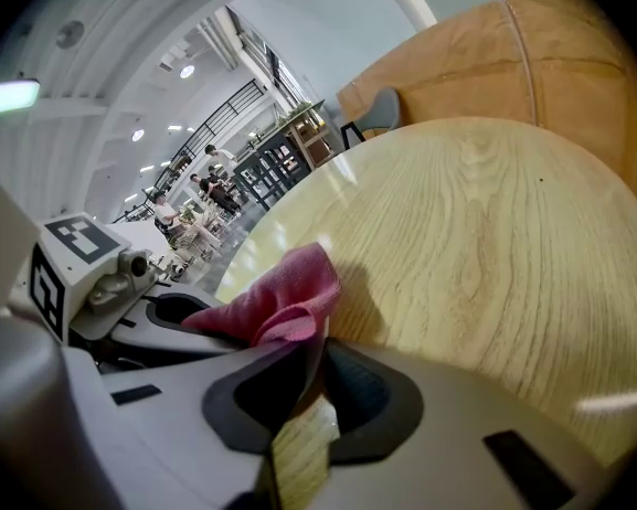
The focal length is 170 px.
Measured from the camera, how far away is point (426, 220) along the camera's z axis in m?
0.127

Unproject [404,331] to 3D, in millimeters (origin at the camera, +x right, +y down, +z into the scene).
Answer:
(51, 45, 87)

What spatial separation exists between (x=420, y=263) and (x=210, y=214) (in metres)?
3.644

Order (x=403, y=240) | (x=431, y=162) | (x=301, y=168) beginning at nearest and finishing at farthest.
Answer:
(x=403, y=240), (x=431, y=162), (x=301, y=168)

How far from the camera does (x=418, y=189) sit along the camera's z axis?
155mm

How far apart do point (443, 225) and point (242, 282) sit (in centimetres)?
25.6

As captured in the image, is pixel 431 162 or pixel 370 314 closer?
pixel 370 314

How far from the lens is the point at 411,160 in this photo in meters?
0.199

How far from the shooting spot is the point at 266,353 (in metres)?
0.075

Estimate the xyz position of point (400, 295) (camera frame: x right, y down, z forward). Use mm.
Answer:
(54, 27, 103)

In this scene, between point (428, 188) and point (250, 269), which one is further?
point (250, 269)

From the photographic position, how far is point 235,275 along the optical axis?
26.7cm

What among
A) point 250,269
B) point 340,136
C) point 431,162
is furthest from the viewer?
point 340,136

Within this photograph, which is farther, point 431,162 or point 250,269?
point 250,269

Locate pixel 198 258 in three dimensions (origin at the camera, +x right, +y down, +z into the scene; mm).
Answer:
(-2323, 75, 2788)

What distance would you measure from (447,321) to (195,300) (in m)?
0.195

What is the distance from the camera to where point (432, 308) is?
8.6cm

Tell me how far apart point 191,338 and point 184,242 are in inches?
125.28

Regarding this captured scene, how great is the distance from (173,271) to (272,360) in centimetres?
430.7

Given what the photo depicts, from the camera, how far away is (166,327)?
3.50 inches

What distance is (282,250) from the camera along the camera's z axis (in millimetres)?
231

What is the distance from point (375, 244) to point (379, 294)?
0.049m

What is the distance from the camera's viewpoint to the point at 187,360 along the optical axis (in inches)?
3.25
